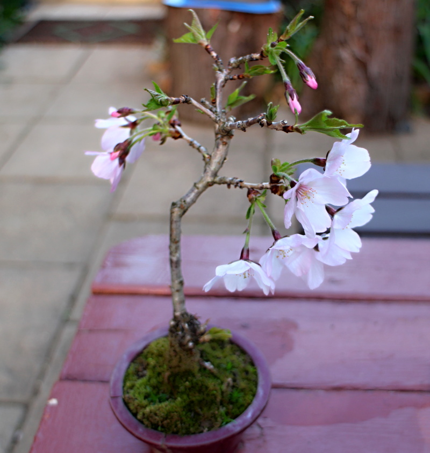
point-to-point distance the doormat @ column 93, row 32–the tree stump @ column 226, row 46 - 4.2 feet
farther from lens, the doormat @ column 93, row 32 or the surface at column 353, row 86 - The doormat @ column 93, row 32
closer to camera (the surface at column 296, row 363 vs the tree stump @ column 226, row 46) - The surface at column 296, row 363
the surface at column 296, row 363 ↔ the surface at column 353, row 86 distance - 4.4 feet
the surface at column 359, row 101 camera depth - 8.0 feet
